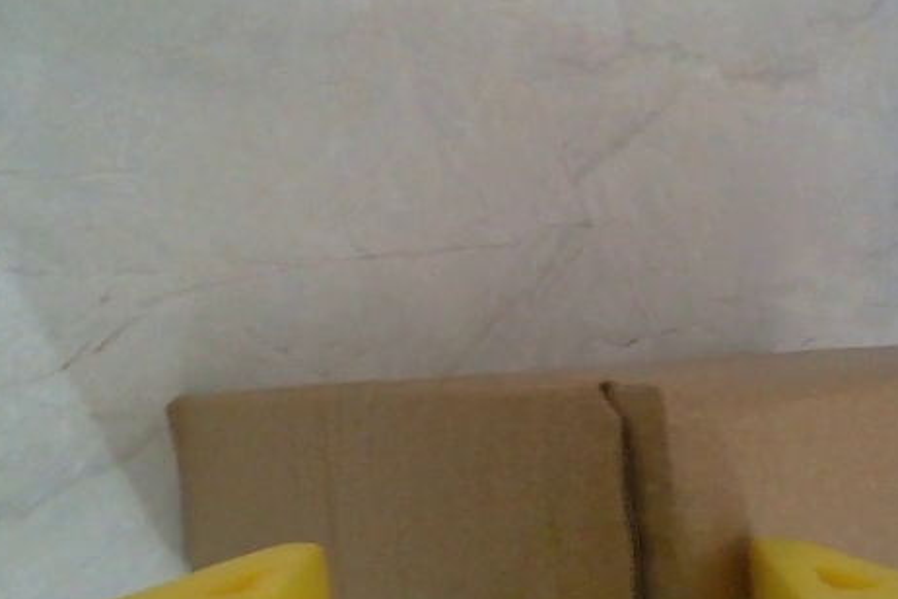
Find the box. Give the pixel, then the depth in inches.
(x=459, y=504), 4.0 inches
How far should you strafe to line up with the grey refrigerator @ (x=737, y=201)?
I don't see any grey refrigerator in this image.
